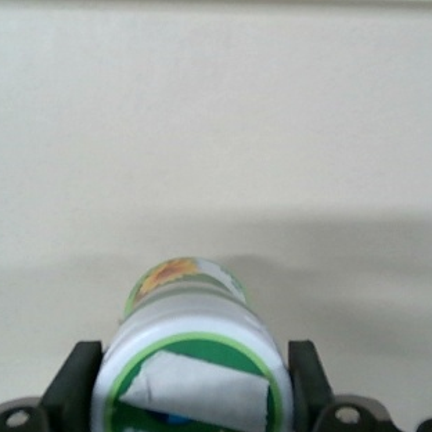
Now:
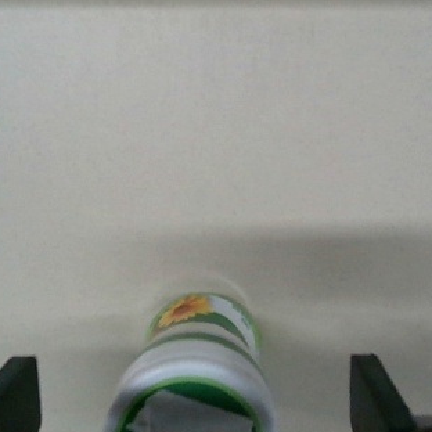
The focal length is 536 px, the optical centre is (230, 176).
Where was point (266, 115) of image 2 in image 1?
[186, 108]
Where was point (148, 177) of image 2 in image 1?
[82, 162]
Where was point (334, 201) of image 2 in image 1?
[246, 185]
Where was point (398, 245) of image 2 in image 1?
[301, 225]
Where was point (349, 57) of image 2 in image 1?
[261, 58]
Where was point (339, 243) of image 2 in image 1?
[250, 222]
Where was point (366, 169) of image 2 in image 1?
[274, 158]
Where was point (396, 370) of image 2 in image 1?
[299, 334]
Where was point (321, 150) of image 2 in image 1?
[235, 140]
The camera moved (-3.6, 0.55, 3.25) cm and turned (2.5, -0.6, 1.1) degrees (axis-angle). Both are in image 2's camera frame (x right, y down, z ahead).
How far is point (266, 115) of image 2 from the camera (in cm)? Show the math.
In image 1: (186, 108)
Lens distortion: small
With the camera's turn undone = (186, 108) rotated by (-2.5, 0.6, -1.1) degrees = (191, 132)
Parallax in x = 191 - 266 = -75 px
Pixels from centre = 191 - 230 = -39 px
Depth = (focal length · move right - pixels from centre · move ahead) / parallax = (536 · (-3.6) - (-39) · 3.25) / (-75) = (-1929.6 - (-126.75)) / (-75) = -1802.85 / (-75) = 24.0 cm
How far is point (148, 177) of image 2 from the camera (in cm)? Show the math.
In image 1: (82, 162)
Lens distortion: small
With the camera's turn undone = (82, 162) rotated by (-2.5, 0.6, -1.1) degrees = (88, 188)
Parallax in x = 88 - 148 = -60 px
Pixels from centre = 88 - 230 = -142 px
Depth = (focal length · move right - pixels from centre · move ahead) / parallax = (536 · (-3.6) - (-142) · 3.25) / (-60) = (-1929.6 - (-461.5)) / (-60) = -1468.1 / (-60) = 24.5 cm
